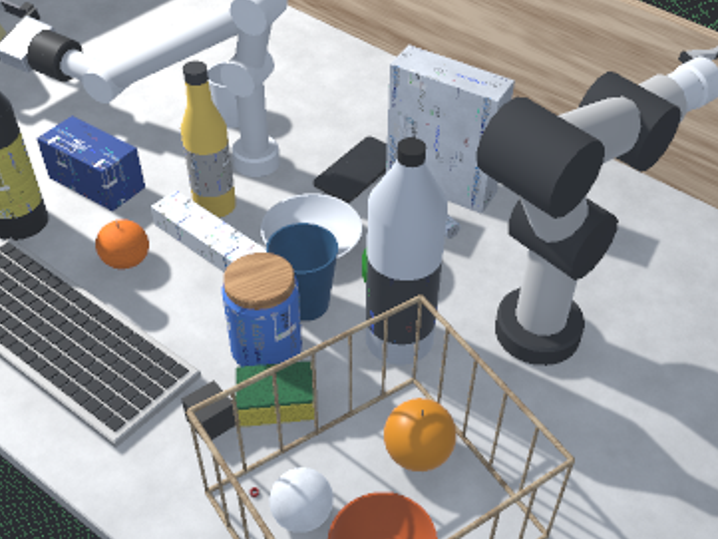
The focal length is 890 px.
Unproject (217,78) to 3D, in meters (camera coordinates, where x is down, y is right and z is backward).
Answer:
(-0.303, -0.222, -1.446)

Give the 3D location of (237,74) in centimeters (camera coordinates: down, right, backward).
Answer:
(-26.5, -16.3, -123.6)

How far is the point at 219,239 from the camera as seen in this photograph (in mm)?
1216

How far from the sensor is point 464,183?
128.9 centimetres

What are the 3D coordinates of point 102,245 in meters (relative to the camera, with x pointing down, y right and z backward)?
(-0.031, -0.329, -1.188)

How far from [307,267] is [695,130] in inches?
23.84

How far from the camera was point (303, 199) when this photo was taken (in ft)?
4.237

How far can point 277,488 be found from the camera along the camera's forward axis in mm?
932

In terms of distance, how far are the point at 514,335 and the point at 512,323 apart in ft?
0.065

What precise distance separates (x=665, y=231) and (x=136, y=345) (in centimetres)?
76.1

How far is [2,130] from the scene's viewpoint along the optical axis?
1.148 metres

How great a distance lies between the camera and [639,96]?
1.011 m

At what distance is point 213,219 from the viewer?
1242 mm

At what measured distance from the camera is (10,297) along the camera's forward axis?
1.168 meters

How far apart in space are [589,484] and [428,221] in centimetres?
35.6

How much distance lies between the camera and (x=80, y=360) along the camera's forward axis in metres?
1.098
